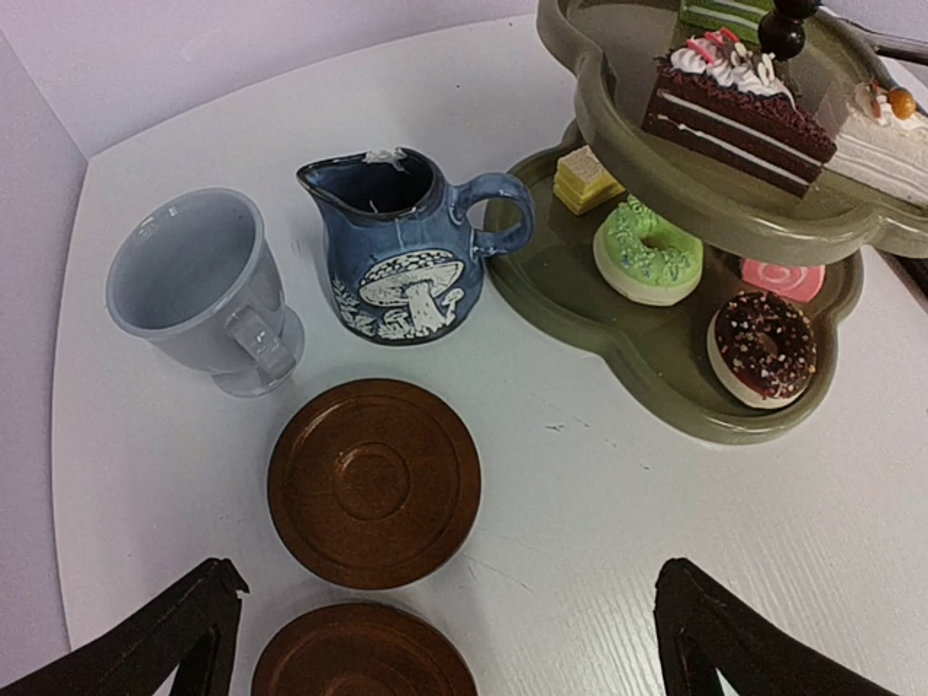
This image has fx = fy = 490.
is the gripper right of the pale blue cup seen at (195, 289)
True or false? True.
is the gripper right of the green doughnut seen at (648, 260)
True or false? False.
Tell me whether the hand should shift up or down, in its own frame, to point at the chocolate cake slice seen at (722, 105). Up.
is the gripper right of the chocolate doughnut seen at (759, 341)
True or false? False.
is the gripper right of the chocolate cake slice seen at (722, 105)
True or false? False.
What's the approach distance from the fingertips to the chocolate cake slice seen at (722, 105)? ~10.3 cm.
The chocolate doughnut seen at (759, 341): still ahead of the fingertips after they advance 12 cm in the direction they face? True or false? True.
